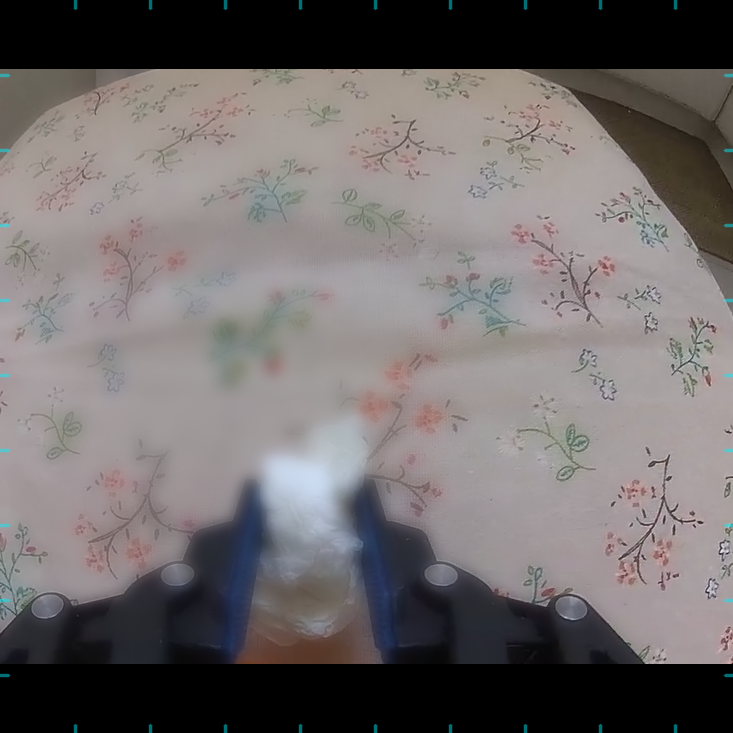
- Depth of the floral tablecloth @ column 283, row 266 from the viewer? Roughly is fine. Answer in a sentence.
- From the viewpoint of this photo, the floral tablecloth @ column 283, row 266 is 18 centimetres away.
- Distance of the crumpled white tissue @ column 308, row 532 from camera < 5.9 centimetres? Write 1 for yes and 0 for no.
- 0
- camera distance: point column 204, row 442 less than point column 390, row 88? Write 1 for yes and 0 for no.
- 1
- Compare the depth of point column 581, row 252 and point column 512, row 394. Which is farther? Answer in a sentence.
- Out of point column 581, row 252 and point column 512, row 394, the one further from the camera is point column 581, row 252.
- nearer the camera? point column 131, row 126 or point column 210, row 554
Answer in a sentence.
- In the depth comparison of point column 131, row 126 and point column 210, row 554, the closer one is point column 210, row 554.
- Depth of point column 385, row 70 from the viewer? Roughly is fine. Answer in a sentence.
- Point column 385, row 70 appears at a camera distance of 25 centimetres.
